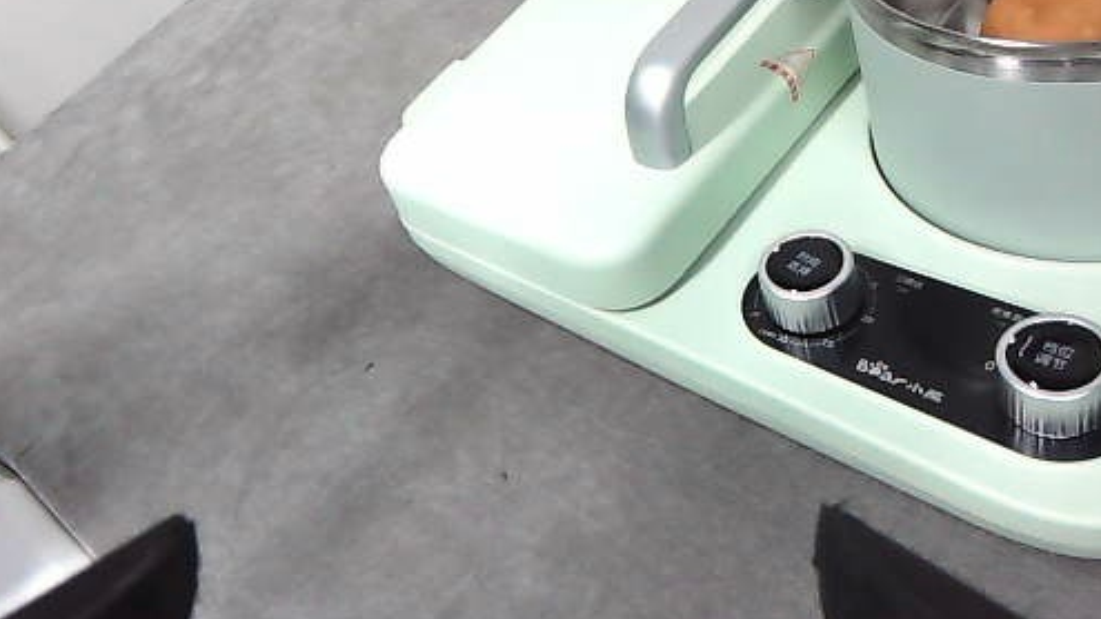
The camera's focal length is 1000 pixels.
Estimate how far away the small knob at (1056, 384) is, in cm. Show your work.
Real size ≈ 3.7 cm
Edge pixels: (1056, 317), (1056, 437)
Size in the image = 437 - 317 = 120 px
Distance = focal length * real size / size in the image = 1000 * 3.7 / 120 = 30.8 cm
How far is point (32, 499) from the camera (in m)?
0.537
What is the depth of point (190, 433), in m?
0.527
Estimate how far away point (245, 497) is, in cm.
48.4
